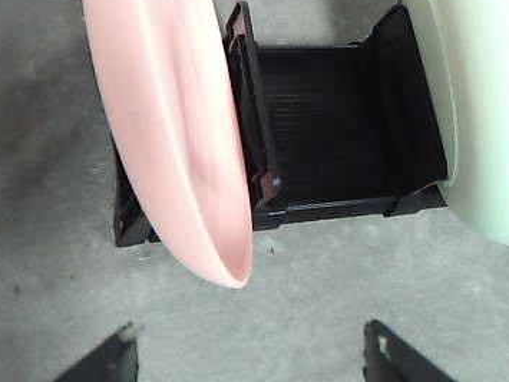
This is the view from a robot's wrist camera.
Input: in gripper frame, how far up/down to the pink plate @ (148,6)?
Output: 5 centimetres up
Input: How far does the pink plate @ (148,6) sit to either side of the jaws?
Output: 3 centimetres to the left
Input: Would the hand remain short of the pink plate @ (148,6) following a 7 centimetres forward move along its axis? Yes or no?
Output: yes
